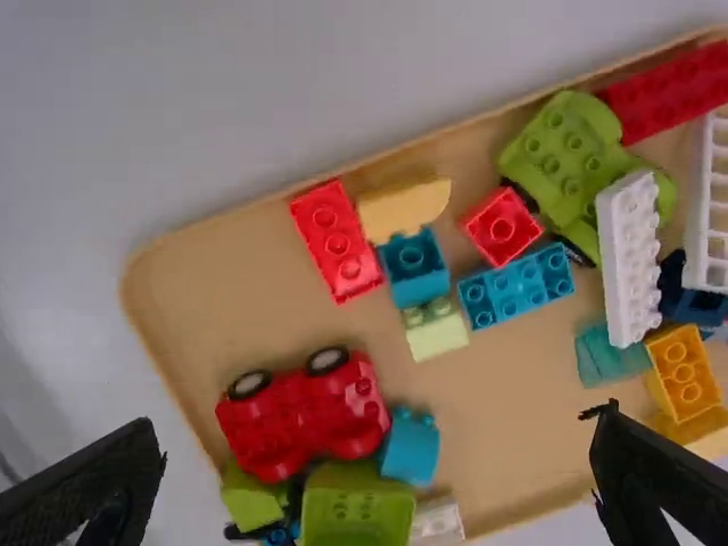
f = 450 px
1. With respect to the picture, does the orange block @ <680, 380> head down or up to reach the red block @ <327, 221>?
up
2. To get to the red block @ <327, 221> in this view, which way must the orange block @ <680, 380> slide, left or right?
left
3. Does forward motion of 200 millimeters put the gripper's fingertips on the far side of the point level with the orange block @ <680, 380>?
yes
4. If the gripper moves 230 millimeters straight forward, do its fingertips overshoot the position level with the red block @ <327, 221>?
yes
